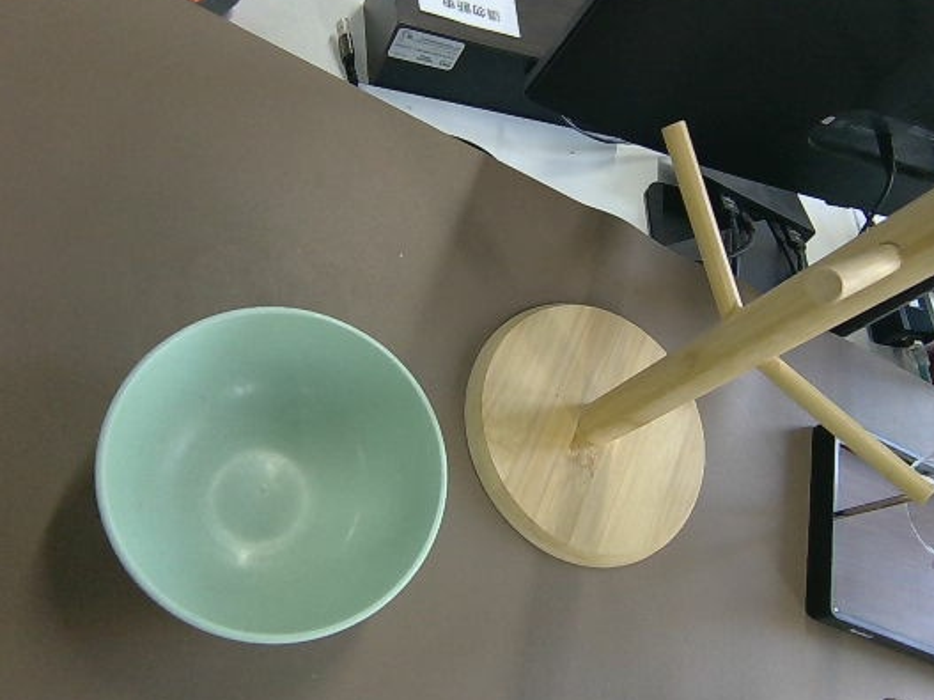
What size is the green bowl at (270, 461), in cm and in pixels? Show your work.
True size ≈ 13.3 cm
Edge pixels: (96, 475), (445, 475)
Size in pixels = 445 − 96 = 349 px
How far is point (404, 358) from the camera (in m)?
0.428
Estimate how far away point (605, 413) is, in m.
0.424
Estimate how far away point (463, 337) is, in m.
0.448
